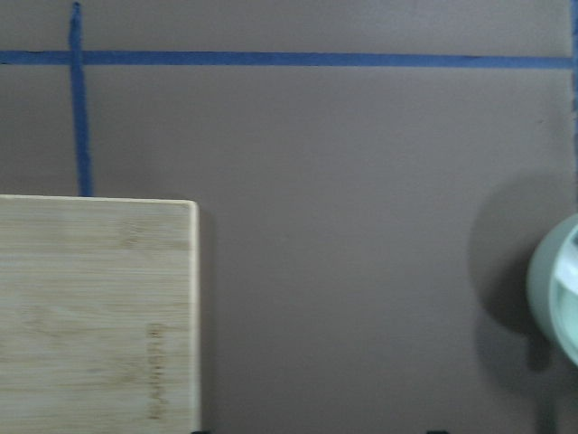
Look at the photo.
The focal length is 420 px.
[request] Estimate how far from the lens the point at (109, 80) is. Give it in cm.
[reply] 30.2cm.
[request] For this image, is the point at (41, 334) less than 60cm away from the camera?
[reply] Yes.
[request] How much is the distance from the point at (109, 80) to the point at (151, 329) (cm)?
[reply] 18.0cm.
